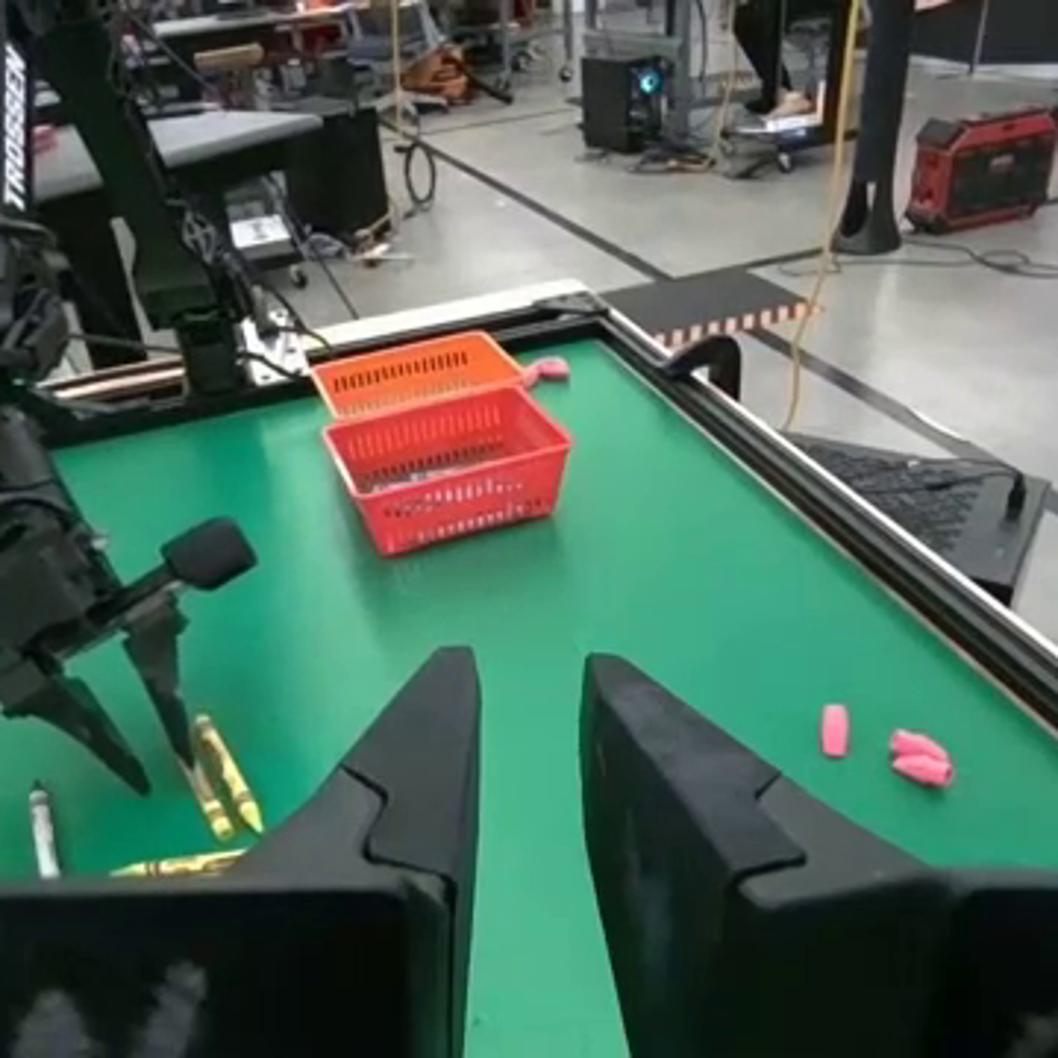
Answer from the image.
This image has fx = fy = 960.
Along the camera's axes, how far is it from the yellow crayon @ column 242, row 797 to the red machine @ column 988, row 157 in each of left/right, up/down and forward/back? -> 204.3cm right / 146.0cm up / 288.4cm forward
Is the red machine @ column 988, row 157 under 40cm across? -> no
